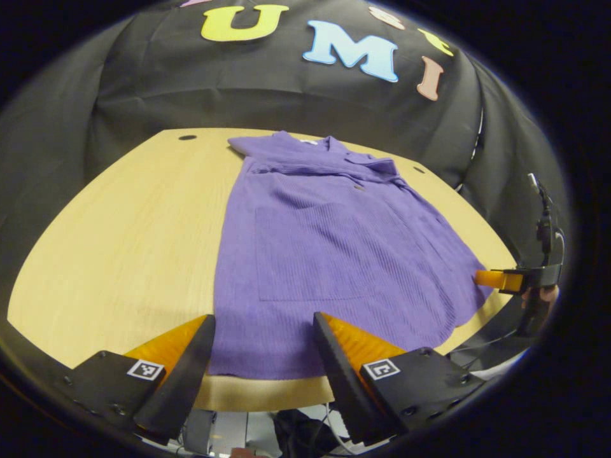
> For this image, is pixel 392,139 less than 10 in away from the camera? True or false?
False
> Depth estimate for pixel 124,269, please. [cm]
14.7 cm
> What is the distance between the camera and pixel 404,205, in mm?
391 mm
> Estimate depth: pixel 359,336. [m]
0.113 m
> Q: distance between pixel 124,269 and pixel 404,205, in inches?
18.8 in
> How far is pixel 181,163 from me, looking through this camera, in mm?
354 mm
